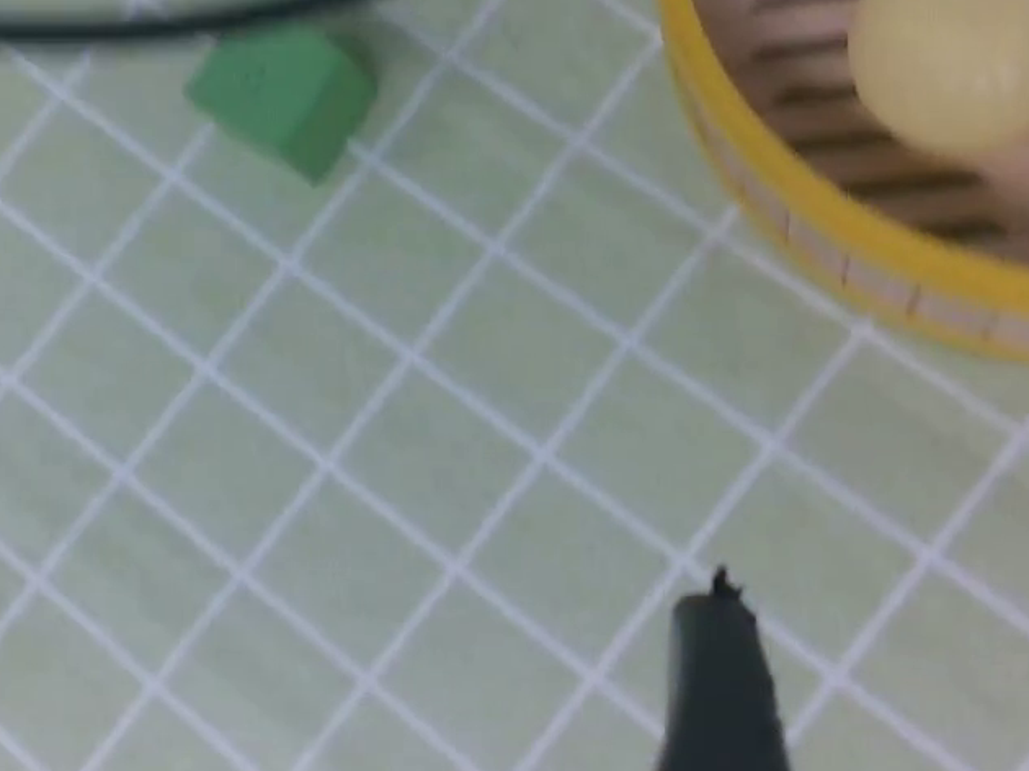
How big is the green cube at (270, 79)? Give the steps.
Physical size ~ 4.5 cm
Opposite edges: (217, 46), (353, 131)
Apparent size = sqrt((353 - 217)**2 + (131 - 46)**2) = 160 px
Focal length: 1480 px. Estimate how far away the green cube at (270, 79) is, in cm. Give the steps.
Depth = focal length * physical size / apparent size = 1480 * 4.5 / 160 = 41.6 cm
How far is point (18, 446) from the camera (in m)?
0.442
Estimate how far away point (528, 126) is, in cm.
42.4
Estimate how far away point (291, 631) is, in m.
0.412
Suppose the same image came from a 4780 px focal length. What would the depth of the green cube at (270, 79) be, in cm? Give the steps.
Depth = focal length * physical size / apparent size = 4780 * 4.5 / 160 = 134.4 cm
